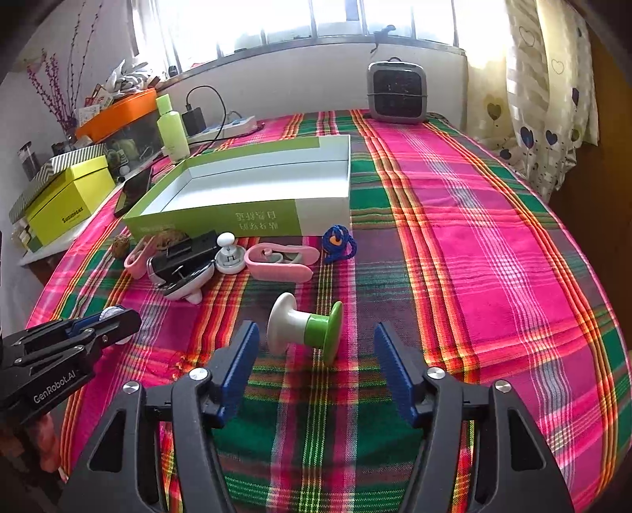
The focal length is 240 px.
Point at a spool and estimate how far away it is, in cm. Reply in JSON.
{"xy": [288, 324], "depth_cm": 11.3}
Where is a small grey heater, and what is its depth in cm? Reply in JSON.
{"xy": [395, 84], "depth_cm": 34.8}
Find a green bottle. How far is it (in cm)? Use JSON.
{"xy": [170, 123], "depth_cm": 36.2}
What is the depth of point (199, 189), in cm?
29.0
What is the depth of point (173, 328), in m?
0.148
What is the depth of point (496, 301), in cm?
12.7
